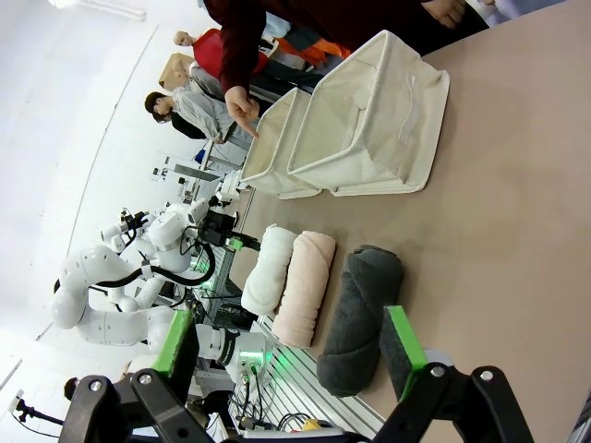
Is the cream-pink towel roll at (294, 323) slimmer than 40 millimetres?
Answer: no
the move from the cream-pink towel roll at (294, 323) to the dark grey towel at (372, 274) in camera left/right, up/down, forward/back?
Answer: right 101 millimetres, up 112 millimetres, back 169 millimetres
